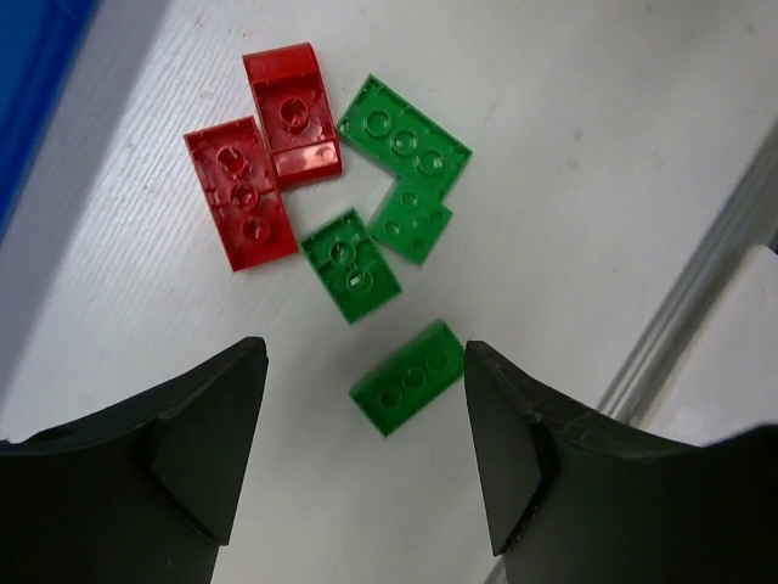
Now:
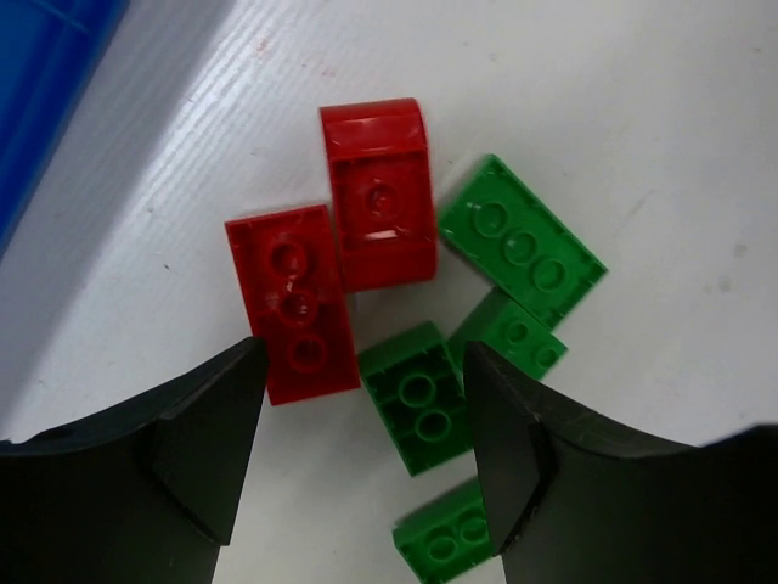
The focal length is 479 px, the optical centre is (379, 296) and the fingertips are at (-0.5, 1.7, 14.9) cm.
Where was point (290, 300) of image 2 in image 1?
[237, 193]
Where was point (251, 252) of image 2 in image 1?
[205, 157]
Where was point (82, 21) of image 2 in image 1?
[71, 10]
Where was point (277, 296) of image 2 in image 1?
[228, 190]
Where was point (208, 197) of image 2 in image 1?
[171, 131]
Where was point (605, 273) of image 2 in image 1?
[471, 154]
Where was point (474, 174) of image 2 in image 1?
[360, 92]
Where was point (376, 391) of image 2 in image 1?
[310, 254]
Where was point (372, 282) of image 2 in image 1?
[296, 175]
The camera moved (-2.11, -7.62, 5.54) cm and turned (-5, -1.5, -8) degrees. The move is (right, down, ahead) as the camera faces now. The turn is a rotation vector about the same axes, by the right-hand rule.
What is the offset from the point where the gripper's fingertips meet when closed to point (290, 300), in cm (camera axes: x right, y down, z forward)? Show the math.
Same point in image 1: (237, 193)
Lens distortion: small
Without the rotation = (237, 193) rotated by (5, 1.5, 8) degrees = (266, 131)
Shift in y = 131 - 300 = -169 px
Pixels from centre = 131 - 296 = -165 px
Depth = (focal length * move down - pixels from centre * move ahead) / shift = (479 * (-7.62) - (-165) * 5.54) / (-169) = (-3649.98 - (-914.1)) / (-169) = -2735.88 / (-169) = 16.2 cm
Right of the camera = (x - centre x) * depth / focal length = (290 - 379) * 16.2 / 479 = -3.0 cm
Down from the camera = (y - centre y) * depth / focal length = (300 - 296) * 16.2 / 479 = 0.1 cm
Offset = (right, down, depth) - fingertips = (-3.0, 0.1, 16.2) - (-0.5, 1.7, 14.9) = (-2.5, -1.6, 1.3) cm
Between the fingers? no
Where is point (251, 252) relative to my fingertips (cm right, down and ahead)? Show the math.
Same point in image 1: (205, 157)
Lens distortion: small
Without the rotation = (205, 157) rotated by (5, 1.5, 8) degrees = (238, 89)
Shift in y = 89 - 252 = -163 px
Pixels from centre = 89 - 296 = -207 px
Depth = (focal length * move down - pixels from centre * move ahead) / shift = (479 * (-7.62) - (-207) * 5.54) / (-163) = (-3649.98 - (-1146.78)) / (-163) = -2503.2 / (-163) = 15.4 cm
Right of the camera = (x - centre x) * depth / focal length = (251 - 379) * 15.4 / 479 = -4.1 cm
Down from the camera = (y - centre y) * depth / focal length = (252 - 296) * 15.4 / 479 = -1.4 cm
Offset = (right, down, depth) - fingertips = (-4.1, -1.4, 15.4) - (-0.5, 1.7, 14.9) = (-3.6, -3.1, 0.5) cm
Between the fingers? no
